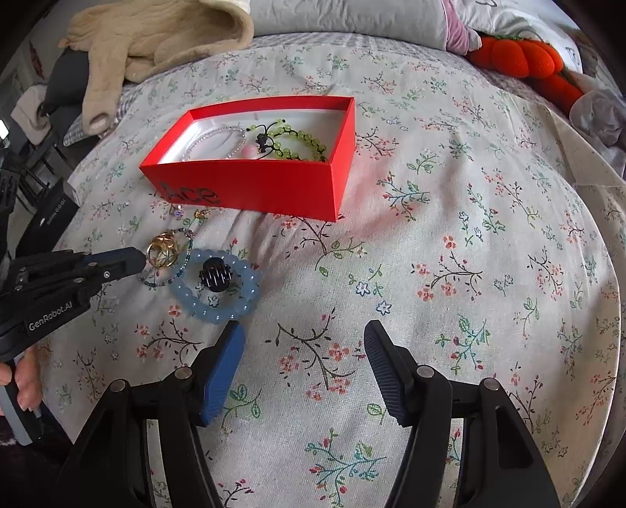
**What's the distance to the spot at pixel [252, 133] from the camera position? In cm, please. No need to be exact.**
around 19 cm

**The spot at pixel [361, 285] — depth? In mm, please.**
around 150 mm

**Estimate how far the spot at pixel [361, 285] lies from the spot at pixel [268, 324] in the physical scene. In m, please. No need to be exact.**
around 0.06 m

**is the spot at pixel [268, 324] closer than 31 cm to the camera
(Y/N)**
Y

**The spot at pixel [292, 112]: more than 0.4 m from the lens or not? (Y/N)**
N

